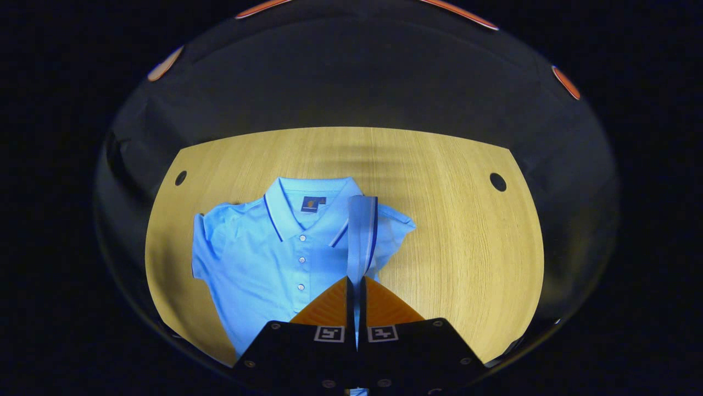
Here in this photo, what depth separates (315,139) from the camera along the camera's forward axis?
36.3 centimetres

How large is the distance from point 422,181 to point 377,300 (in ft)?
0.863

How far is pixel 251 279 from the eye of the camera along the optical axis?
0.224m

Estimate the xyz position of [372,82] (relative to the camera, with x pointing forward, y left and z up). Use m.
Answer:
(0.227, -0.034, 0.227)

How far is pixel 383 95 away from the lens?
260 millimetres

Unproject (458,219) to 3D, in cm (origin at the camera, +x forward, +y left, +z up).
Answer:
(26.9, -18.8, -3.3)

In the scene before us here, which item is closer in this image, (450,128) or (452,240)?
(452,240)

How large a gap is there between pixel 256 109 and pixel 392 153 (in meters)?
0.312

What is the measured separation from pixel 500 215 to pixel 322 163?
385mm

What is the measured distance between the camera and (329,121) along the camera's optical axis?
13.86 inches

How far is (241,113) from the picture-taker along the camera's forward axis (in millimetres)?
285

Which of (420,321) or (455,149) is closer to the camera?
(420,321)

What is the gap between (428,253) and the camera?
0.799 ft

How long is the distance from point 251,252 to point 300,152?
243 millimetres

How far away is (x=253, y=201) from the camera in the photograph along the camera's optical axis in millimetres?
288

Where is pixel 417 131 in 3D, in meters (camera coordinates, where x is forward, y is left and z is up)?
(0.370, -0.156, 0.192)

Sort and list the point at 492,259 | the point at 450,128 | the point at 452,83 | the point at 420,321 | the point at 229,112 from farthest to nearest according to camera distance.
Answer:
the point at 450,128, the point at 229,112, the point at 492,259, the point at 452,83, the point at 420,321

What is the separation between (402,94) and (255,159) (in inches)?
13.31

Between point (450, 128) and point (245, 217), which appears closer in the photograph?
point (245, 217)

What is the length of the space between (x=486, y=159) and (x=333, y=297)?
0.466 m

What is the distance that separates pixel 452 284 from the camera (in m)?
0.216

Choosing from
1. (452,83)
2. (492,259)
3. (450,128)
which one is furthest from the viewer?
(450,128)

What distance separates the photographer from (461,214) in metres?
0.272
